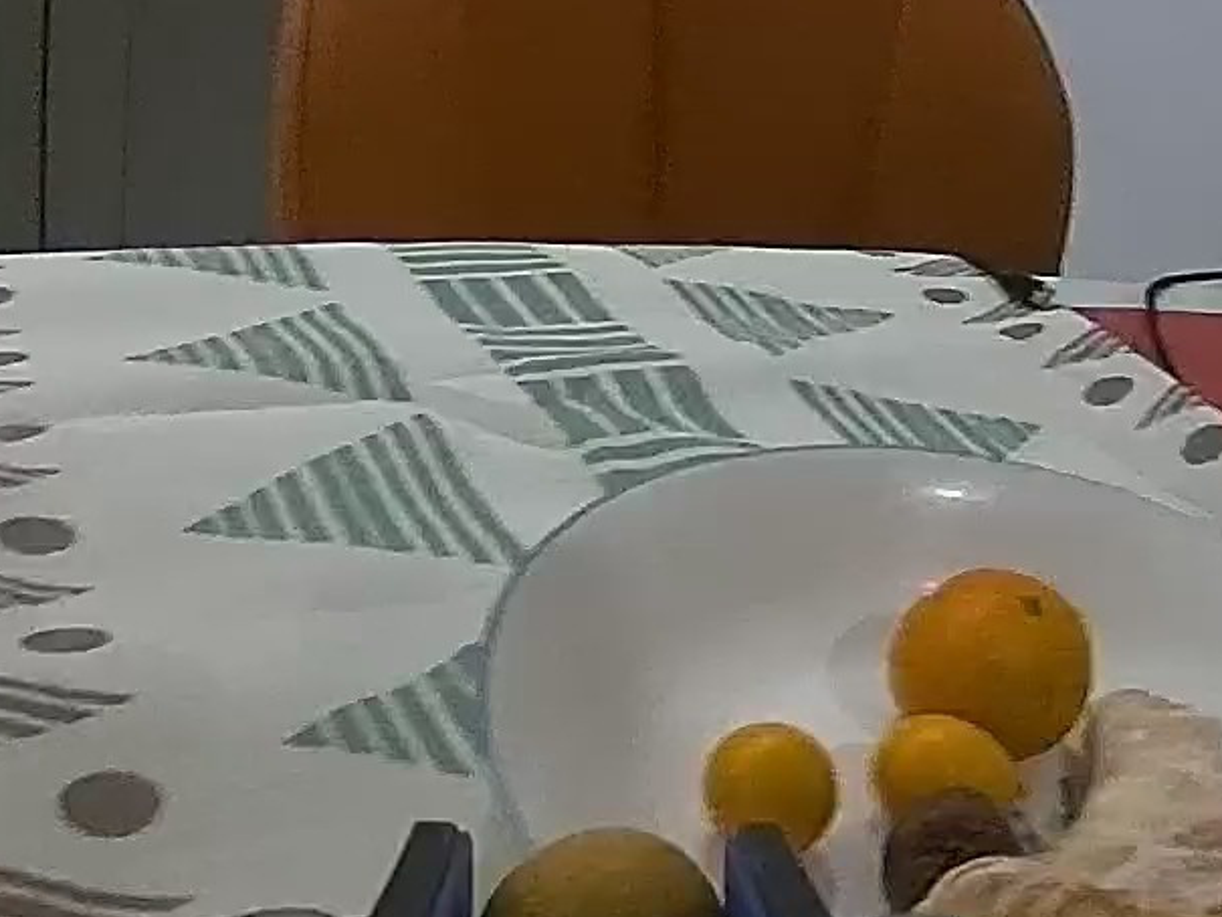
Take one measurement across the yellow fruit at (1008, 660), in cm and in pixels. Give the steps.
Physical size: about 4.1 cm
Endpoints: (900, 618), (1088, 692)
Size in pixels = sqrt((1088 - 900)^2 + (692 - 618)^2) = 202 px
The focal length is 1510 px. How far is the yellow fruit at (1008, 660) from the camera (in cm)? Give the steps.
Distance = focal length * physical size / size in pixels = 1510 * 4.1 / 202 = 30.6 cm
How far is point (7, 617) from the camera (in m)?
0.291
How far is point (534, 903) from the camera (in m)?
0.128
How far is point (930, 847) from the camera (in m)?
0.251
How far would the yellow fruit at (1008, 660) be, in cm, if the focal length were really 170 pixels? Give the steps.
Distance = focal length * physical size / size in pixels = 170 * 4.1 / 202 = 3.5 cm
